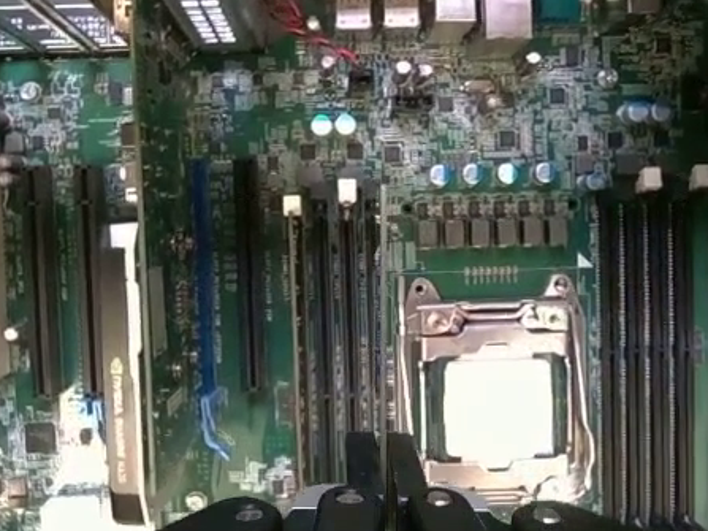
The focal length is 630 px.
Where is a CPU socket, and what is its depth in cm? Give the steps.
Position in the image: (494, 389)
Edge pixels: (494, 301), (499, 507)
Apparent size = √((499 − 494)² + (507 − 301)²) = 206 px
Physical size ≈ 8.3 cm
Depth = focal length × physical size ÷ apparent size = 630 × 8.3 ÷ 206 = 25.4 cm
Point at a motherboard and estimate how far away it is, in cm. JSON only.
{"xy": [247, 257], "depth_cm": 24.4}
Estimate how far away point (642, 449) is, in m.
0.25
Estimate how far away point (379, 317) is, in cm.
24.6
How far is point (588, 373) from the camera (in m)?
0.25
